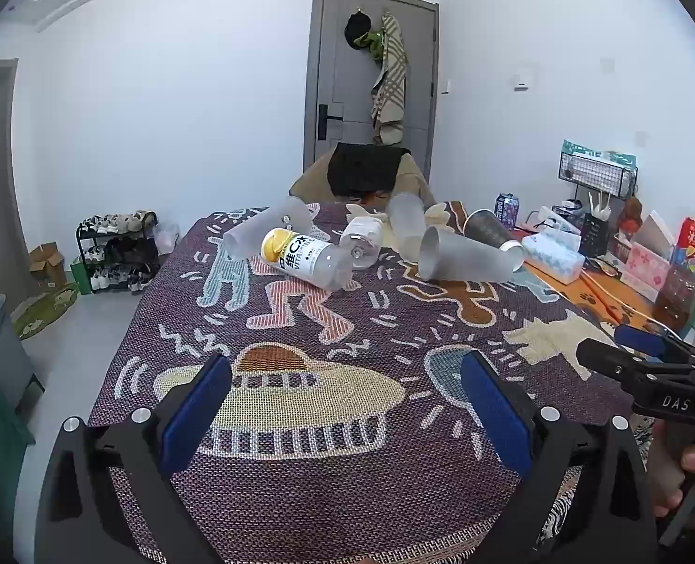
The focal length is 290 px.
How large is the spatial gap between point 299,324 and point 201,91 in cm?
178.8

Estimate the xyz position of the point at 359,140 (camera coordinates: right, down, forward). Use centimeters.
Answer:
(7.8, -92.0, 171.8)

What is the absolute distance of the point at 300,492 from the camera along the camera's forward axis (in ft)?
0.526

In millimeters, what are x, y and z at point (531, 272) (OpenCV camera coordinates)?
(364, -17, 487)

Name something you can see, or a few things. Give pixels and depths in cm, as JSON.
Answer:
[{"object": "patterned cloth", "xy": [345, 489], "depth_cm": 16.5}, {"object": "chair", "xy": [364, 176], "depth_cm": 109.0}, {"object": "large frosted cup", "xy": [467, 255], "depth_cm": 40.9}]

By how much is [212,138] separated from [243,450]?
72.09 inches

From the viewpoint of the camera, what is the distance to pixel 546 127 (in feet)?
2.848

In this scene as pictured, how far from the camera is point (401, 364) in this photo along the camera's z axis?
0.923 feet

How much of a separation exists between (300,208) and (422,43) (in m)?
1.862

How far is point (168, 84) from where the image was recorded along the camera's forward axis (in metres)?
1.222

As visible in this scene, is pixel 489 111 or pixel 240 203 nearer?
pixel 489 111

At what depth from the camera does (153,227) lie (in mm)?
1584

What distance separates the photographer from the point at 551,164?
89.8 centimetres

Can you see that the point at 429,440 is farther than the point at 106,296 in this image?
No

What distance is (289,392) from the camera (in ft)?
0.784

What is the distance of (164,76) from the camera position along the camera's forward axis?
118.6 centimetres

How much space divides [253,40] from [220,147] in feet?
2.441

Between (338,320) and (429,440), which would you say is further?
(338,320)
